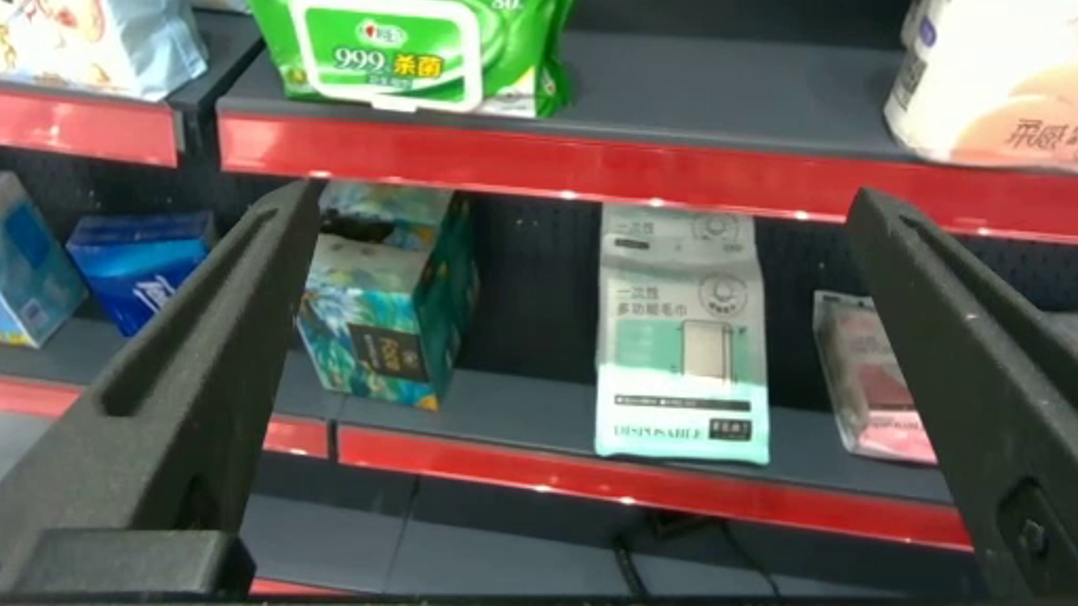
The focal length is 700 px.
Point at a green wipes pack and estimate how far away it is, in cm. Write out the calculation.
Location: (407, 15)
Edges: (254, 10), (561, 26)
Size in pixels = √((561 − 254)² + (26 − 10)²) = 307 px
Actual size ≈ 18.1 cm
Depth = focal length × actual size / size in pixels = 700 × 18.1 / 307 = 41.3 cm
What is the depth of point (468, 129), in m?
0.438
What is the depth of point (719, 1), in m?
0.582
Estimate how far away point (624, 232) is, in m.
0.759
